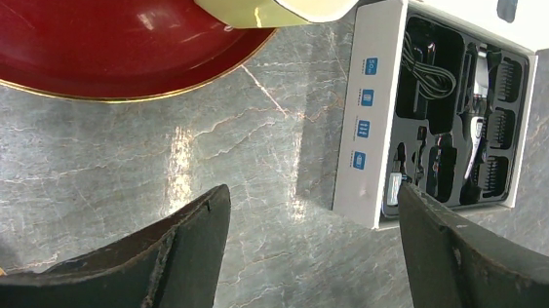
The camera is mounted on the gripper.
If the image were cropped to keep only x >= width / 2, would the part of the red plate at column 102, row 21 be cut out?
yes
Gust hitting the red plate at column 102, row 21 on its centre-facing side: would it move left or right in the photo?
left
